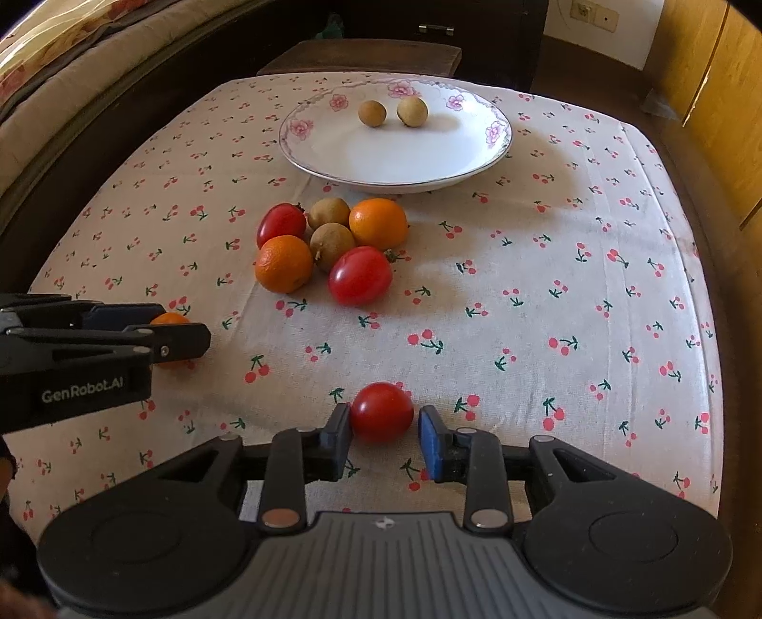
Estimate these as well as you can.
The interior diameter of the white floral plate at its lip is 167 mm.
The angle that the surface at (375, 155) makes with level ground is 1 degree.
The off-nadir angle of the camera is 30 degrees.
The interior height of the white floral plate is 30 mm.
